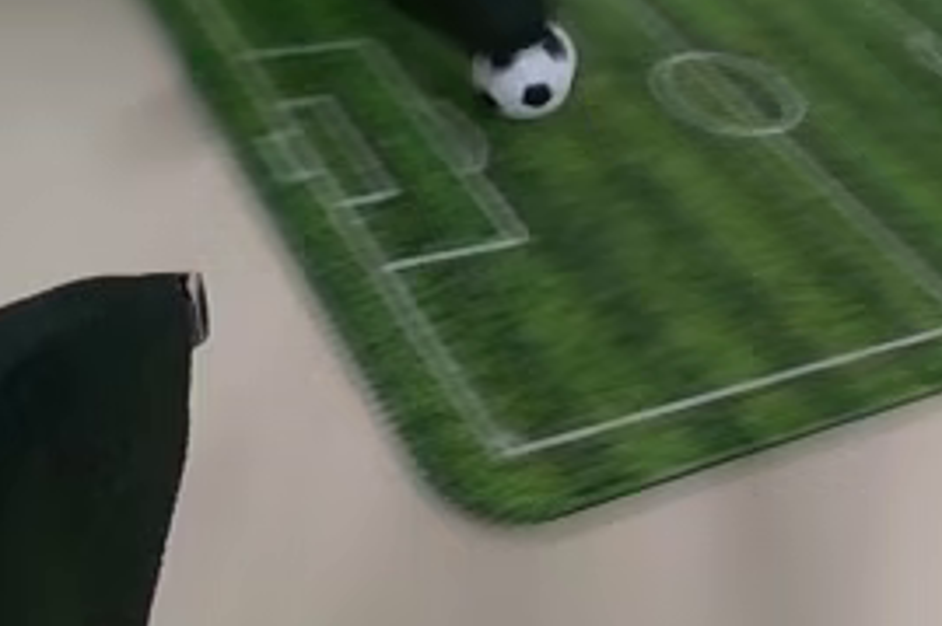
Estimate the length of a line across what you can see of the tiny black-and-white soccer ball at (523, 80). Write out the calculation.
Actual span ≈ 2.0 cm
Opposite edges: (486, 96), (577, 59)
Span in the image = sqrt((577 - 486)^2 + (96 - 59)^2) = 98 px
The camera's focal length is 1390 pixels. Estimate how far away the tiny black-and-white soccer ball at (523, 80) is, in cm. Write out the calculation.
Distance = focal length * actual span / span in the image = 1390 * 2.0 / 98 = 28.4 cm
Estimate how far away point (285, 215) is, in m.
0.257
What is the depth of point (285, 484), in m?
0.206
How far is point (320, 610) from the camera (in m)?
0.189
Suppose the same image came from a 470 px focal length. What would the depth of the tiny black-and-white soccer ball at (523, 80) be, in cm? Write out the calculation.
Distance = focal length * actual span / span in the image = 470 * 2.0 / 98 = 9.6 cm
